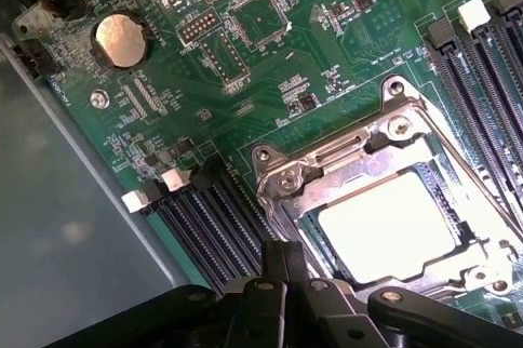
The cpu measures 1.7 inches across.
